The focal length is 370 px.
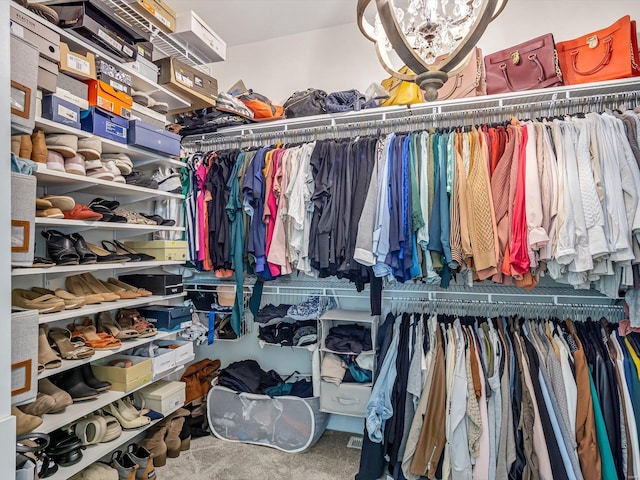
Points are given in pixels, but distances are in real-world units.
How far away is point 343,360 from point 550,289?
1278 mm

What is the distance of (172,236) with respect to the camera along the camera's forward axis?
237cm

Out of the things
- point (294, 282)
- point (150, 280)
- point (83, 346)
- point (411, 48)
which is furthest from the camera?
point (294, 282)

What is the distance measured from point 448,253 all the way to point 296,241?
82 centimetres

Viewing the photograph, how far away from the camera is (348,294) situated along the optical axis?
8.24 ft

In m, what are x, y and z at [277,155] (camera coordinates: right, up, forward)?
(-0.26, 0.51, 2.26)

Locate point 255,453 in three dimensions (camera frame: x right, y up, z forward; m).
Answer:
(-0.39, -1.28, 2.23)

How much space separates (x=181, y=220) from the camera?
244 centimetres

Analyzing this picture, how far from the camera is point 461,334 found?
199 cm

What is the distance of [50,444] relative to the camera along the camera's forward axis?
1595 millimetres

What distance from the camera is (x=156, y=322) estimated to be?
2174 mm

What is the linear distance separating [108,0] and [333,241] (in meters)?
1.56

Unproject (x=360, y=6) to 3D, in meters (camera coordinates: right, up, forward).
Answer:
(0.11, 0.66, 1.05)

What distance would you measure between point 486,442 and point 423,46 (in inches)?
69.0

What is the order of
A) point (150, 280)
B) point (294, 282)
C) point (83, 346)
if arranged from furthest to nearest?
point (294, 282) → point (150, 280) → point (83, 346)

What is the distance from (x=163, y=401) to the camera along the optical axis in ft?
6.71

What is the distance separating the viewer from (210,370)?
108 inches

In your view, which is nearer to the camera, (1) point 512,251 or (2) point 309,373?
(1) point 512,251

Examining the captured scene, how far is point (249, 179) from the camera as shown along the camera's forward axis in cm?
223

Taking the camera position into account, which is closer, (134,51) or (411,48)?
(411,48)

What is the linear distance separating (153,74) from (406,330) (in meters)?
2.03

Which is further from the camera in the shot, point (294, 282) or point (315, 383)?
point (294, 282)

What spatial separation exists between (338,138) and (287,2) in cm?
101
